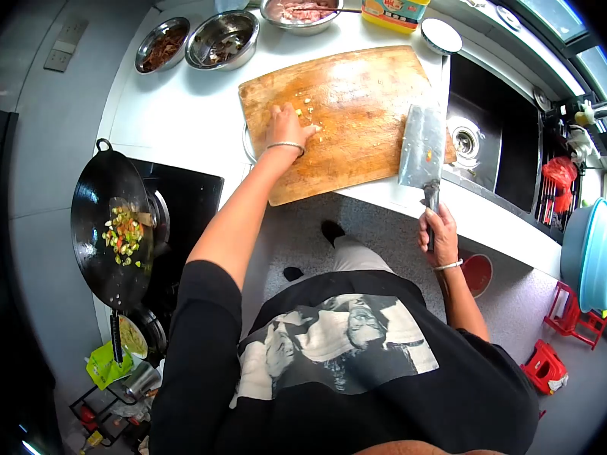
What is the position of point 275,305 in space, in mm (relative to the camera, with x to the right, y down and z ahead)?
(-46, 128, 365)

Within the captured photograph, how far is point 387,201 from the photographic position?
47.8cm

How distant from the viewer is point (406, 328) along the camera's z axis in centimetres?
21.5

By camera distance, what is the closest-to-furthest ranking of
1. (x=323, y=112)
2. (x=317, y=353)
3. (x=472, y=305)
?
(x=317, y=353) → (x=472, y=305) → (x=323, y=112)

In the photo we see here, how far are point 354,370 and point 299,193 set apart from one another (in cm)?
36.9

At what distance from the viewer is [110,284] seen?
44.8cm

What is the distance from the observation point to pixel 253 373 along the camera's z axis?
18.7 cm

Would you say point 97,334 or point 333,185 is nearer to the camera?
point 333,185

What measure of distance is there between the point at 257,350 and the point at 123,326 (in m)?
0.611

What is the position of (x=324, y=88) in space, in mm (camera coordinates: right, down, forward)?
(48, -303, 443)

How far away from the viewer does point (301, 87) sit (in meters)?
0.450

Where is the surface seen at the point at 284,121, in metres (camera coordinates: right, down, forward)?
(-0.032, -0.182, 0.368)

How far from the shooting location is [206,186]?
0.527 m

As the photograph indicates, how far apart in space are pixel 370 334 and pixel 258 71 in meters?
0.600

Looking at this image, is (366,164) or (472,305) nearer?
(472,305)

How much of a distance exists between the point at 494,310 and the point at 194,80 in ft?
6.877

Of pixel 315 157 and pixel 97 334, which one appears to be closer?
pixel 315 157

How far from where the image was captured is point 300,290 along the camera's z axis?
38.0cm

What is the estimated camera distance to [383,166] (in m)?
0.456

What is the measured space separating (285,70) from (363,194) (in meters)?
0.337

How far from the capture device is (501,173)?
601 millimetres

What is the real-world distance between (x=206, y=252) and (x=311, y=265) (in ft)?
3.685

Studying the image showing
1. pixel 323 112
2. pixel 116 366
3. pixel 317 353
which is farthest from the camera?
pixel 116 366
